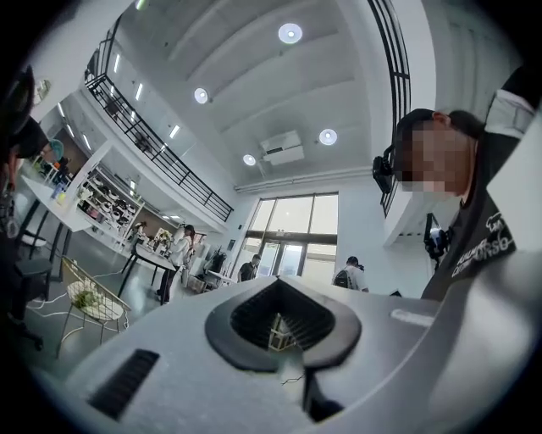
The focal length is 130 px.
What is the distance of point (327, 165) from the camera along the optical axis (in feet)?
15.06

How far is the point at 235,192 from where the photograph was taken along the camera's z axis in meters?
6.02

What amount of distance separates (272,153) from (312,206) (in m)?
2.19

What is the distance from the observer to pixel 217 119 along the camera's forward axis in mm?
4135

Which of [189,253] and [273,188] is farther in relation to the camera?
[273,188]

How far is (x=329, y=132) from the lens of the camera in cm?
302.7

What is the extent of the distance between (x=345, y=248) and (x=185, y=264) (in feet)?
11.48

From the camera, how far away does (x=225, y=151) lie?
5.06 meters

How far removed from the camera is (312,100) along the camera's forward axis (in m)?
2.97

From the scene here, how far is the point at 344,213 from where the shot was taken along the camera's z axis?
3360 mm

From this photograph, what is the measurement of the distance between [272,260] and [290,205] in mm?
2072

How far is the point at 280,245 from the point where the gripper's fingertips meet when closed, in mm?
4048

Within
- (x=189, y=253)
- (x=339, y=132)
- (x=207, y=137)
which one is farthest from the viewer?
(x=207, y=137)

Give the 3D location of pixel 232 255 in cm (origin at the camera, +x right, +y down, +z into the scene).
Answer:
(-144.2, 142.4, 429.1)

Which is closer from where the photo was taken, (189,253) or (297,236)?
(189,253)

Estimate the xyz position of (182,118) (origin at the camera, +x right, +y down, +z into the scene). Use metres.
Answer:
(-3.246, -3.454, 3.372)

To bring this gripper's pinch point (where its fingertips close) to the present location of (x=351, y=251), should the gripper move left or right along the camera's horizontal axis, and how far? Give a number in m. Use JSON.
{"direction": "right", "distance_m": 1.854}

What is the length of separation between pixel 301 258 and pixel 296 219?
4.368ft

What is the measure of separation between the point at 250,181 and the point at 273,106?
3488 millimetres

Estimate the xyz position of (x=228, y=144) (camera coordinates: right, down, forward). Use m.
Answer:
(-1.953, -3.037, 4.980)

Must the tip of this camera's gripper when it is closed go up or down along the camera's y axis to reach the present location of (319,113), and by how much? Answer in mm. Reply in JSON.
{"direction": "up", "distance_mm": 3163}

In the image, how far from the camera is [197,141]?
4145mm

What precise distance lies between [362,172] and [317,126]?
6.707ft

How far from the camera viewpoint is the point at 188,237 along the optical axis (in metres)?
2.15

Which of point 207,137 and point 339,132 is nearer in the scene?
point 339,132

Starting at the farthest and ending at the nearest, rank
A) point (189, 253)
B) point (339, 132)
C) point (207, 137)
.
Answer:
point (207, 137) → point (339, 132) → point (189, 253)

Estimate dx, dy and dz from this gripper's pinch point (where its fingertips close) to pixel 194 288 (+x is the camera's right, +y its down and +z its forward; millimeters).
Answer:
(-2250, 2033, 2912)
